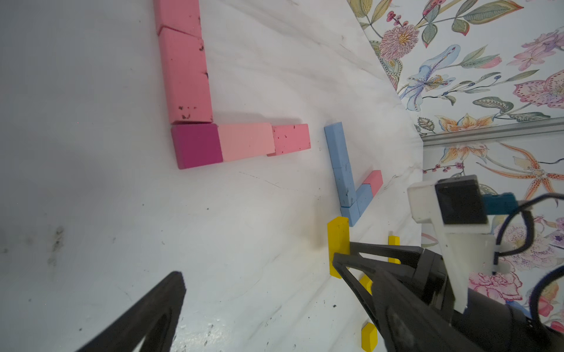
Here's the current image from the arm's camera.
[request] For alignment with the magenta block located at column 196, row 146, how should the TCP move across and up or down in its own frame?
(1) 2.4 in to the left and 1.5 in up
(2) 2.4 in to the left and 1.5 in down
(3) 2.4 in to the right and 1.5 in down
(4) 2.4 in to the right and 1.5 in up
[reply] 1
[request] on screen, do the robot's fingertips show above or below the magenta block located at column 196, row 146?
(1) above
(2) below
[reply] 2
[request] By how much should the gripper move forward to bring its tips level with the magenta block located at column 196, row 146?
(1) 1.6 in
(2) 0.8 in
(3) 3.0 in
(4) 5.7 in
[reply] 3
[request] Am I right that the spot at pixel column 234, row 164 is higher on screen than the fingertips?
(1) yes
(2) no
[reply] 1
